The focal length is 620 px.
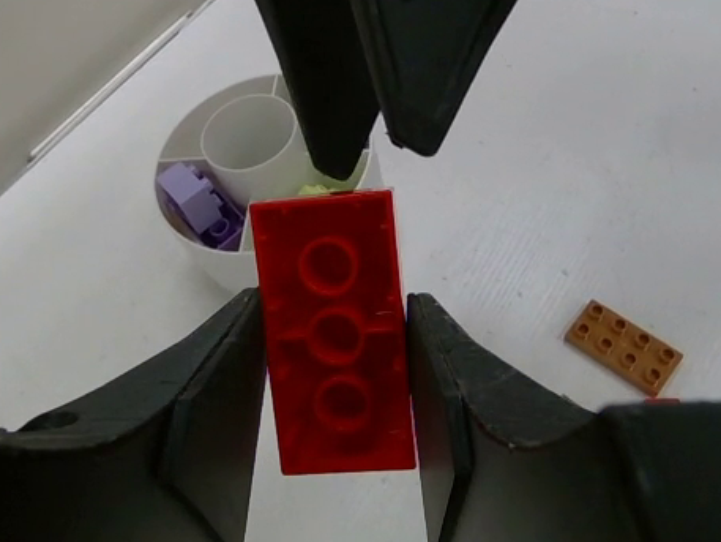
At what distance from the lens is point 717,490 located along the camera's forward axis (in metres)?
0.032

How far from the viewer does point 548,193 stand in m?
0.458

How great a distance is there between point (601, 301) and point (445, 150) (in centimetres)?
17.0

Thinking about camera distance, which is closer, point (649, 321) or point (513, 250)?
point (649, 321)

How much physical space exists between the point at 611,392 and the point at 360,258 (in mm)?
302

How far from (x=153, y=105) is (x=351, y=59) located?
1.443 ft

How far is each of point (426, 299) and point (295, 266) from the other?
30 mm

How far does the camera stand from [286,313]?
0.453 ft

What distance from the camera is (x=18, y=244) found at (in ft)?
1.726

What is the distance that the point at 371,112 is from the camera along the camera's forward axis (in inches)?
7.88

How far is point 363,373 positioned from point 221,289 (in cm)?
34.3

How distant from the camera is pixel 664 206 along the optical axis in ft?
1.431

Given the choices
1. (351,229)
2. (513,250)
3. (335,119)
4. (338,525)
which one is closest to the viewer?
(351,229)

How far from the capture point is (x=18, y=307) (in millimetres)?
494

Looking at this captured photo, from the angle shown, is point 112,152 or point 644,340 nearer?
point 644,340

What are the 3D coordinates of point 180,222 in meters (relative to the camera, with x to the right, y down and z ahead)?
(-0.116, -0.032, 0.395)

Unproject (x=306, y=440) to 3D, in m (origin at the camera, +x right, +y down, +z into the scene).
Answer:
(-0.012, 0.039, 0.144)

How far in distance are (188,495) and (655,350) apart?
363 mm

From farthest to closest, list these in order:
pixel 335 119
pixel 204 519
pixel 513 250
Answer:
pixel 513 250 > pixel 335 119 > pixel 204 519

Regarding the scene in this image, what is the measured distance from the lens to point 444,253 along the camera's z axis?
0.449 metres

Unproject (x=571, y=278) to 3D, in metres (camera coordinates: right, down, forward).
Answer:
(0.144, 0.005, 0.422)

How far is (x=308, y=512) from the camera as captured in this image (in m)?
0.380
